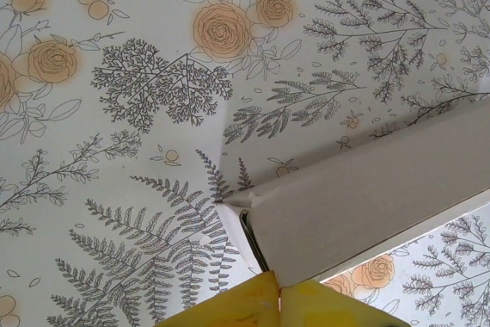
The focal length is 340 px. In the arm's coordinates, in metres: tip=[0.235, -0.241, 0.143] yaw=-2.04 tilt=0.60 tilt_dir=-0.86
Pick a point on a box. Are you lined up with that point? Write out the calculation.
Box: pixel (315, 223)
Spot straight below the gripper: (230, 242)
Offset right in the picture ≈ 0.017 m
Offset up in the picture ≈ 0.018 m
Picture right, in the arm's axes = (cos(yaw), sin(yaw)) = (cos(-2.04), sin(-2.04)) = (-0.452, -0.892)
Picture up, in the arm's axes = (-sin(yaw), cos(yaw)) = (0.892, -0.452)
Move = offset right × picture right + offset up × picture up = 0.017 × (-0.452, -0.892) + 0.018 × (0.892, -0.452) = (0.008, -0.023) m
Target = tip + move = (0.235, -0.241) + (0.008, -0.023) = (0.243, -0.264) m
Length of the move = √(0.008² + (-0.023)²) = 0.024 m
Lined up (within 0.02 m)? 0.024 ≥ 0.02, so no
